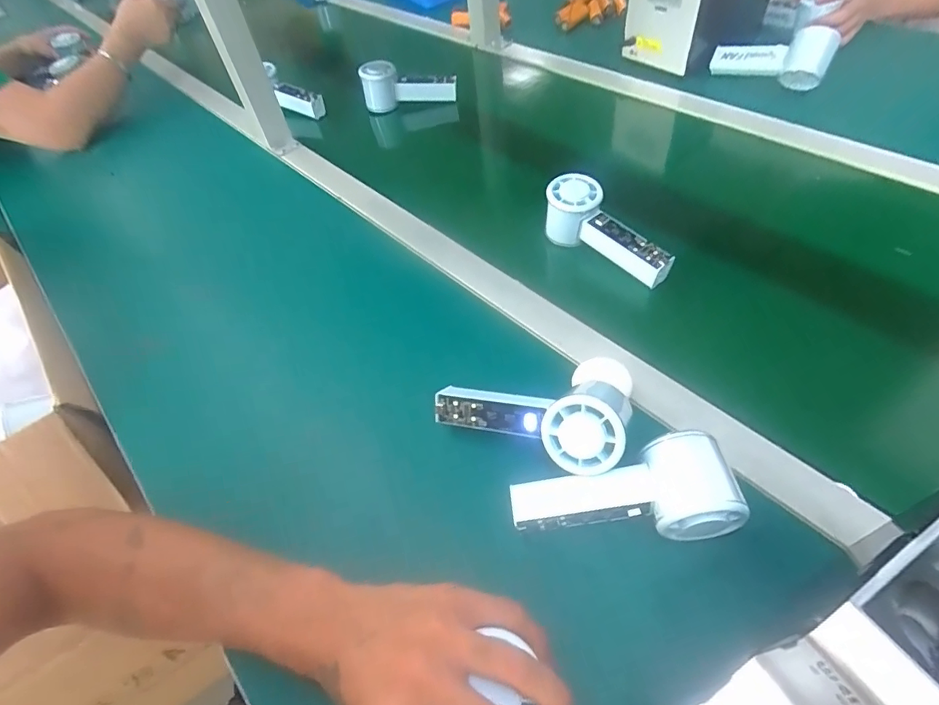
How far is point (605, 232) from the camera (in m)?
0.499
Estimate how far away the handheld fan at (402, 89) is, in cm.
81.3
